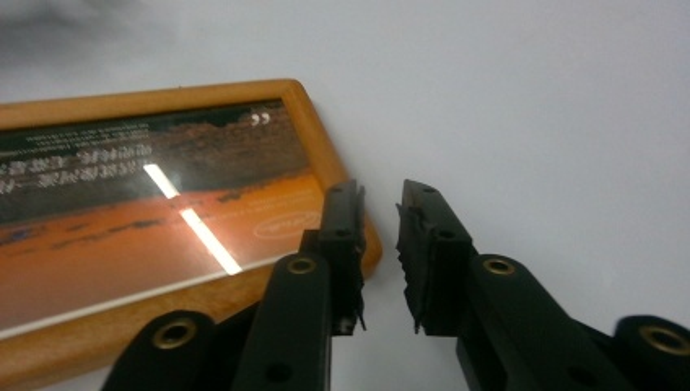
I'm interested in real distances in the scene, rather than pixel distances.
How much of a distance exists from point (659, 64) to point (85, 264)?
323mm

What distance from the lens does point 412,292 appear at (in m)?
0.088

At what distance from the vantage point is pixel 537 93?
8.38 inches

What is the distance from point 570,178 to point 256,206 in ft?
0.518

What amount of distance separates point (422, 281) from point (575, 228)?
0.414 ft

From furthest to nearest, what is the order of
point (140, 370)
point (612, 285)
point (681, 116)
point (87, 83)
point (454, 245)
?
point (87, 83) > point (681, 116) > point (612, 285) > point (454, 245) > point (140, 370)

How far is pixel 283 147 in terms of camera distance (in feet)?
0.572

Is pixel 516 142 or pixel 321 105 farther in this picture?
pixel 321 105

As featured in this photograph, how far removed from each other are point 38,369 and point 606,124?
274 millimetres

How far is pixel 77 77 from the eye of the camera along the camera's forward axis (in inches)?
9.56

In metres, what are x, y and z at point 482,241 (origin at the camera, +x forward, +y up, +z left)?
(0.167, -0.022, -0.065)

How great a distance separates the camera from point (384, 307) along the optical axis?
0.504 ft

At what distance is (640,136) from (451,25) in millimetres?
136

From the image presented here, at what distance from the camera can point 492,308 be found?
0.061 metres

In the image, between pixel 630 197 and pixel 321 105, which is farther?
pixel 321 105

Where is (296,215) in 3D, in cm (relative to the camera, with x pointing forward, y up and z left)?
(15.3, -0.9, 2.0)

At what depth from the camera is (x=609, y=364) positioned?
4.9 cm

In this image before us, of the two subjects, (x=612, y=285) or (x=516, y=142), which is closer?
(x=612, y=285)

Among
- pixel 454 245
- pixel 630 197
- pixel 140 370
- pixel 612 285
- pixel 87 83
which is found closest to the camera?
pixel 140 370

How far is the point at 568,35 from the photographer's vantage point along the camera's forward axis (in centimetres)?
23.9

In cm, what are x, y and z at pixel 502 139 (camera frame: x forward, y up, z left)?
(19.7, 3.1, -8.8)

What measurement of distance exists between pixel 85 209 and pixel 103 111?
53 mm

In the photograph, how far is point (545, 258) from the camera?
161 mm
